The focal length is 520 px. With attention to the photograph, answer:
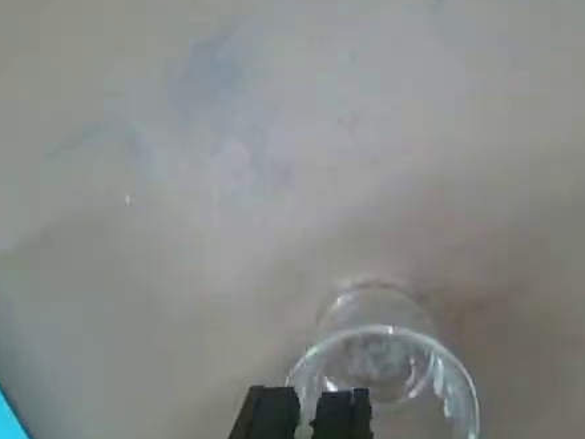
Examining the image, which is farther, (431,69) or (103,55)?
(103,55)

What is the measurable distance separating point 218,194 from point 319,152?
0.202 ft

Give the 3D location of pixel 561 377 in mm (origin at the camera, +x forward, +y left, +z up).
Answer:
(275, -154, -90)

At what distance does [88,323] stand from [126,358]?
30mm

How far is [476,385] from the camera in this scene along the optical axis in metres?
0.282

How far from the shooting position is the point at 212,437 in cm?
30.5

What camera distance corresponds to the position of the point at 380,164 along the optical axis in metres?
0.282

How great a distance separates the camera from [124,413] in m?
0.312

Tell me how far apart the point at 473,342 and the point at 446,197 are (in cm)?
8.4

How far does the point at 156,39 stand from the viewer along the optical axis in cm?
29.5

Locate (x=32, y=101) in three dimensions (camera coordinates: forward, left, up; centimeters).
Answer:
(30.6, 14.4, 6.5)

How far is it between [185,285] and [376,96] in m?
0.151

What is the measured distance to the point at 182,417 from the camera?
0.307m

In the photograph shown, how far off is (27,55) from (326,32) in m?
0.167

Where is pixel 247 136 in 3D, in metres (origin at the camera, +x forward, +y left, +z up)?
(0.291, 0.024, 0.045)

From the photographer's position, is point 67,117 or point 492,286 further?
point 67,117

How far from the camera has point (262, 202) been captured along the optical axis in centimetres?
29.2

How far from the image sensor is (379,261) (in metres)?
0.285

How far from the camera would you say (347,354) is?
11.45 inches

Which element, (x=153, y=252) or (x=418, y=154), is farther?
(x=153, y=252)

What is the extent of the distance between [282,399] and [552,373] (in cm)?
21.1
